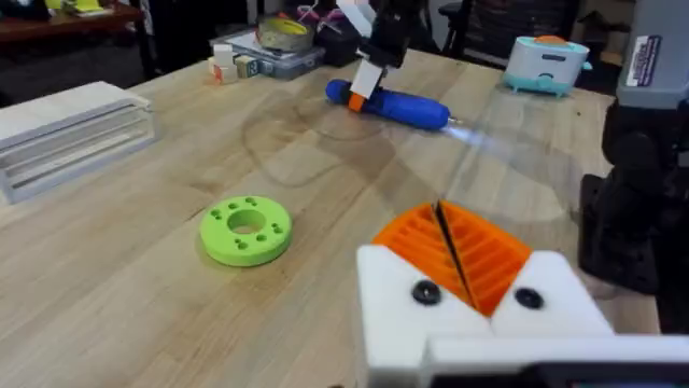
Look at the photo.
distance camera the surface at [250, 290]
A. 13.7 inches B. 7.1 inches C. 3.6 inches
A.

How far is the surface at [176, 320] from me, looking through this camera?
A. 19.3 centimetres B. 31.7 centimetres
B.

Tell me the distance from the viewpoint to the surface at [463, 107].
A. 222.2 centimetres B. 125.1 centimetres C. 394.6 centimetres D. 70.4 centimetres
D.

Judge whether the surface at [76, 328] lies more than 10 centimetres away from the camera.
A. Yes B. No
A.

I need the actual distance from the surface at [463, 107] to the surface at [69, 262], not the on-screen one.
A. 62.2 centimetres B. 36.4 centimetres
A.

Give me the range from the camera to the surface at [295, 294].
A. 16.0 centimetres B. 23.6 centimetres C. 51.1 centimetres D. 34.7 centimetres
D.

